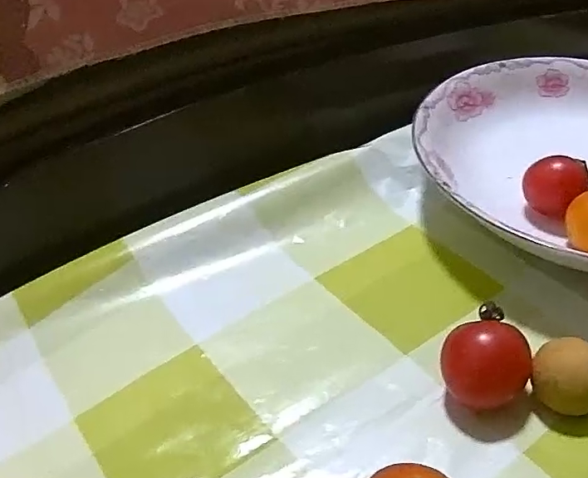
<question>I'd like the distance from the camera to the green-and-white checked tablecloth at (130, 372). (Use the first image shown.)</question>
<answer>approximately 22.5 cm</answer>
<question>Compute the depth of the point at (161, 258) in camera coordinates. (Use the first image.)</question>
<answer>approximately 26.8 cm</answer>
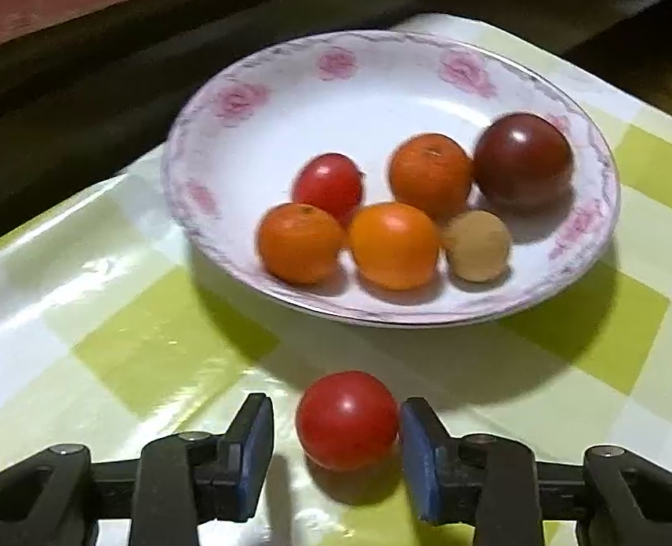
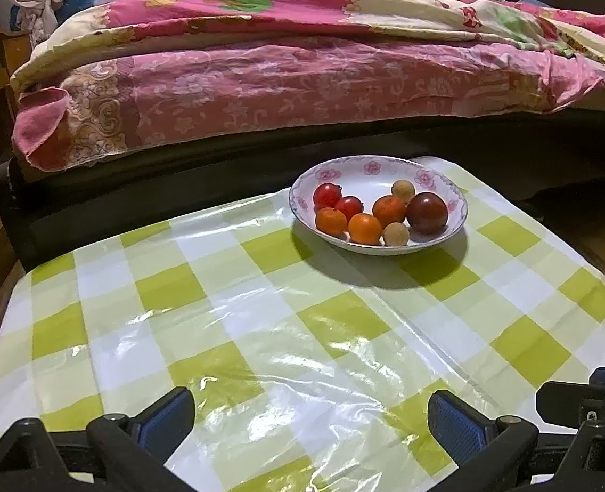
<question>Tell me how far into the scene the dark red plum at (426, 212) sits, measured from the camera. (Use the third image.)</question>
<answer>approximately 36.8 cm</answer>
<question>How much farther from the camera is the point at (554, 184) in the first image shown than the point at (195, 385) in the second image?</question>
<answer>5.5 cm</answer>
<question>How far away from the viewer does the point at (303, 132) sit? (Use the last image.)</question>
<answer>approximately 46.5 cm</answer>
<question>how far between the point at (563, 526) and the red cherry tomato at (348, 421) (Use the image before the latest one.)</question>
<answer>approximately 7.8 cm</answer>
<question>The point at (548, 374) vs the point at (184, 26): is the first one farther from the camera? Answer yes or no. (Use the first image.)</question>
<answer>no</answer>
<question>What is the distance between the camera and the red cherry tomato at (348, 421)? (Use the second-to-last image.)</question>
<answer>approximately 13.8 cm</answer>
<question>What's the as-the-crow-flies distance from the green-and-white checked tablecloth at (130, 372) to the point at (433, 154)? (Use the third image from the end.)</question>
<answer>approximately 15.7 cm</answer>
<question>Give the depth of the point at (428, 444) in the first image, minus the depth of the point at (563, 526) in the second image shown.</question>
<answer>3.3 cm</answer>
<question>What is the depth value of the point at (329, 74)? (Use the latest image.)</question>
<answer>approximately 44.3 cm</answer>
